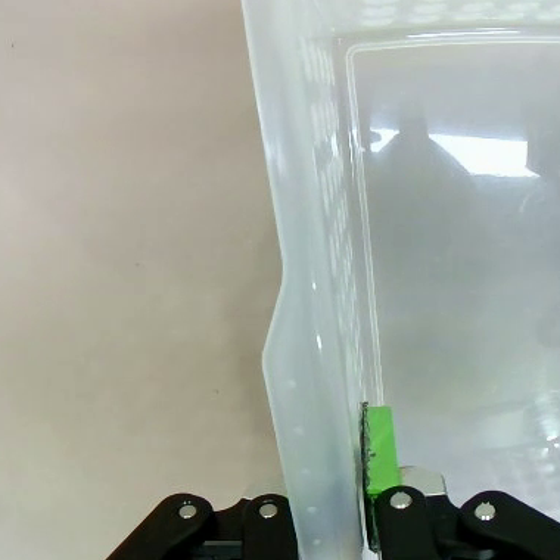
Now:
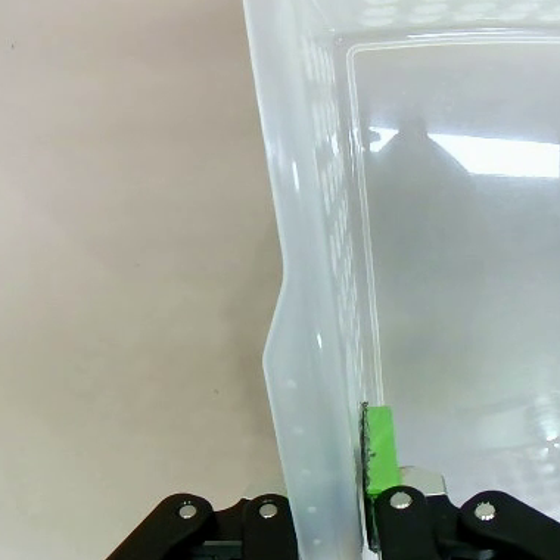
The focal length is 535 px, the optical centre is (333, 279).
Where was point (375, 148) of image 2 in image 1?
[375, 148]
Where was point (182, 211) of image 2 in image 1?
[181, 211]
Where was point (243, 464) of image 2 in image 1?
[244, 464]
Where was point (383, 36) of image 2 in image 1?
[382, 36]
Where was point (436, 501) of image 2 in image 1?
on the gripper
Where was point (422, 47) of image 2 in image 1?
[421, 47]
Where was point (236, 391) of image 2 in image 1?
[236, 391]
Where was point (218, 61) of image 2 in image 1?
[218, 61]
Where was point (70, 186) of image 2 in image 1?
[69, 186]
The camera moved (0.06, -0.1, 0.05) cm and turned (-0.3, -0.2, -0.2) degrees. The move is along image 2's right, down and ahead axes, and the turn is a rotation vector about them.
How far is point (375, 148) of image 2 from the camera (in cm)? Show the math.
Same point in image 1: (375, 148)
Lens distortion: small
Without the rotation = (375, 148) rotated by (0.3, 0.2, 0.2) degrees = (377, 145)
Shift in y = 145 − 148 = -3 px, too small to triangulate
Depth ≈ 15.7 cm
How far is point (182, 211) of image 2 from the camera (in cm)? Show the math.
Same point in image 1: (181, 211)
Lens distortion: too large to triangulate
Depth ≈ 16.6 cm
